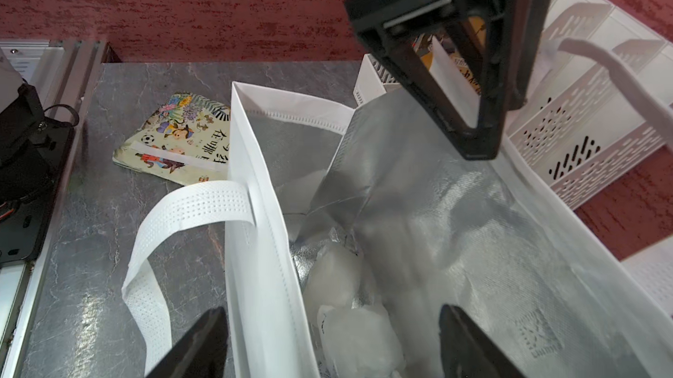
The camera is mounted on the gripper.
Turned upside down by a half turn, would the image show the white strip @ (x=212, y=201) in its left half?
no
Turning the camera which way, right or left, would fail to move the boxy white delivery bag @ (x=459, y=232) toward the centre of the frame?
left
